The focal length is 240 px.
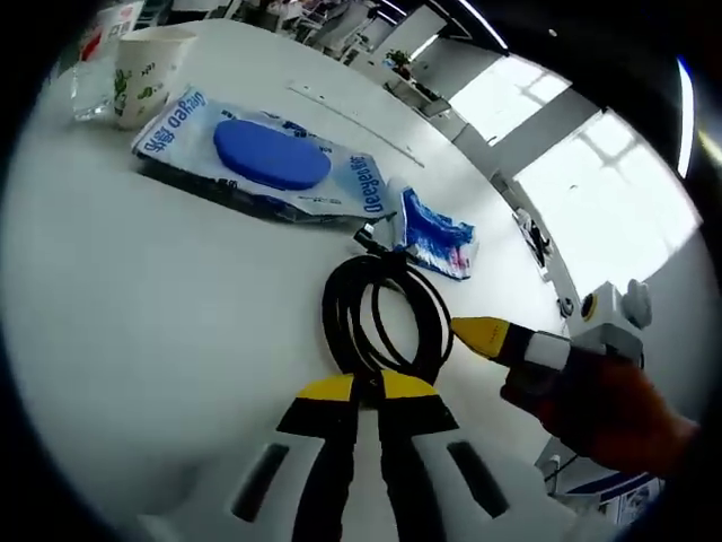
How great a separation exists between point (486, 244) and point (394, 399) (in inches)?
17.25

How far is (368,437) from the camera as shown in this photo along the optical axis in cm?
11.6

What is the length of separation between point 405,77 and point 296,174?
3.474 meters

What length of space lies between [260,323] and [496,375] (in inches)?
10.53

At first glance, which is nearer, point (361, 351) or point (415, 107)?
point (361, 351)

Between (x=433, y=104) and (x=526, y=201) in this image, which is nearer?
(x=526, y=201)

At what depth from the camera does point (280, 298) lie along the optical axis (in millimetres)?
128

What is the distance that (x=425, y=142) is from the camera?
0.568m

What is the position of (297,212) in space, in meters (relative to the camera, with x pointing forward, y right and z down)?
(0.154, -0.049, -0.038)

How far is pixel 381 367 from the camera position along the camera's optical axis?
5.52 inches

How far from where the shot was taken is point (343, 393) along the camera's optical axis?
0.289ft

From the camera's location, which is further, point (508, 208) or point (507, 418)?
point (508, 208)

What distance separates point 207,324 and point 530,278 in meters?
0.841

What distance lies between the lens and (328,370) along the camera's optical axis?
4.91 inches

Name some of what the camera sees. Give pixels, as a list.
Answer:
- white tabletop (148, 305)
- coiled black cable (380, 316)

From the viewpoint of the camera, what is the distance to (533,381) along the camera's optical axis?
12.4cm

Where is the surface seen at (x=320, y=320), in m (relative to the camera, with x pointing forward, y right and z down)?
(0.138, -0.028, 0.030)

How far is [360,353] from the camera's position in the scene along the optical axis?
0.444 ft
